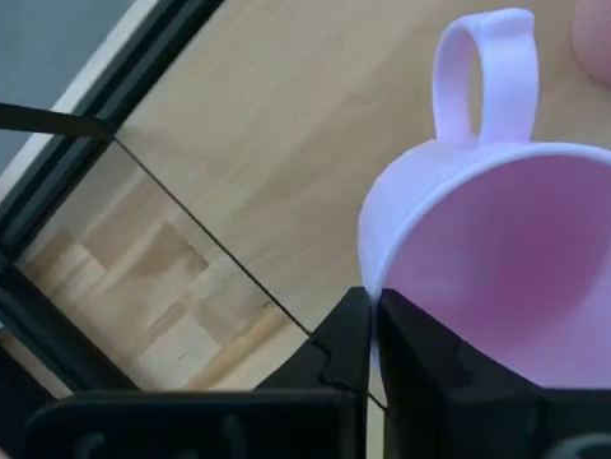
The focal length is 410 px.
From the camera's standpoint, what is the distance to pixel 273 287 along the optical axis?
23.0 cm

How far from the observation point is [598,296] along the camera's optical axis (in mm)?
126

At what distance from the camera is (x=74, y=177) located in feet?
0.950

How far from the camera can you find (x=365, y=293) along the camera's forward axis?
100mm

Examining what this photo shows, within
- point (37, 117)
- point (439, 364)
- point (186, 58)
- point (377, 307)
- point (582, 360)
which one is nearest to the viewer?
point (439, 364)

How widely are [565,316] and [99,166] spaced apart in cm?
28.6

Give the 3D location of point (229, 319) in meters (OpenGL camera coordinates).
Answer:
(-0.051, -0.062, -0.287)

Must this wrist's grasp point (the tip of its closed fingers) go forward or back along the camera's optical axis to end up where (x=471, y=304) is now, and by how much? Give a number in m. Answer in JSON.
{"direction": "forward", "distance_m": 0.040}

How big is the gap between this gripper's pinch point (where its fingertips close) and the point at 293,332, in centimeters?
17.9

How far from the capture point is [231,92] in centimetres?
21.7

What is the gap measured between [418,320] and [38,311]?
0.308m

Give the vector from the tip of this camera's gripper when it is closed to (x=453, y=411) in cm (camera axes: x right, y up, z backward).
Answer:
(0.1, -0.3, 5.7)

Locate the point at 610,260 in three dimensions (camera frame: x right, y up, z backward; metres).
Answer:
(0.096, -0.010, -0.123)

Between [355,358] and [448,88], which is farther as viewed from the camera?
[448,88]

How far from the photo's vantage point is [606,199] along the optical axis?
0.117m

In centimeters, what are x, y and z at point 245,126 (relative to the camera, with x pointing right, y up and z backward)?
(-3.2, 5.4, -22.2)

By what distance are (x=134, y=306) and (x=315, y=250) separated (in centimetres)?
15.3

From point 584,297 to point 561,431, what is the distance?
0.393 ft

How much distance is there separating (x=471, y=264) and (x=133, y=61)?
0.223 metres

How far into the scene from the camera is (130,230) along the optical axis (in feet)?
0.960

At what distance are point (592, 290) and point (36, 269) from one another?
0.342 m

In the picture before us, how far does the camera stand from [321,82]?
0.696ft

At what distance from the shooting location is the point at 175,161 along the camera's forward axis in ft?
0.736

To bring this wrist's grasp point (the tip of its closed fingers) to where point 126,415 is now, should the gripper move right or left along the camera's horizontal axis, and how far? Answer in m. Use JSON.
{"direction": "left", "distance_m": 0.033}

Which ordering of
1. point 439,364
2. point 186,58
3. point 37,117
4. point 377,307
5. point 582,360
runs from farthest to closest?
1. point 186,58
2. point 37,117
3. point 582,360
4. point 377,307
5. point 439,364

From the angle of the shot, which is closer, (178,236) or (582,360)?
(582,360)

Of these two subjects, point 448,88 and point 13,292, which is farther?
point 13,292
